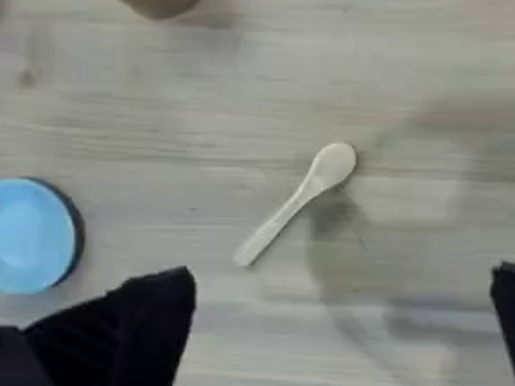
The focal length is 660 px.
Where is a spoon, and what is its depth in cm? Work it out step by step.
Location: (336, 160)
Edges: (235, 263), (351, 147)
Span in pixels = sqrt((351 - 235)**2 + (263 - 147)**2) = 164 px
Actual span ~ 11.0 cm
Distance from the camera = focal length * actual span / span in pixels = 660 * 11.0 / 164 = 44.3 cm
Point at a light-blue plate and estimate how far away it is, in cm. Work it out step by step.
Location: (20, 232)
Edges: (20, 178), (20, 293)
Span in pixels = 293 - 178 = 115 px
Actual span ~ 7.8 cm
Distance from the camera = focal length * actual span / span in pixels = 660 * 7.8 / 115 = 44.8 cm
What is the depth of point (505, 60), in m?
0.424
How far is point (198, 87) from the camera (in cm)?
43.7
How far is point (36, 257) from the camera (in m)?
0.451
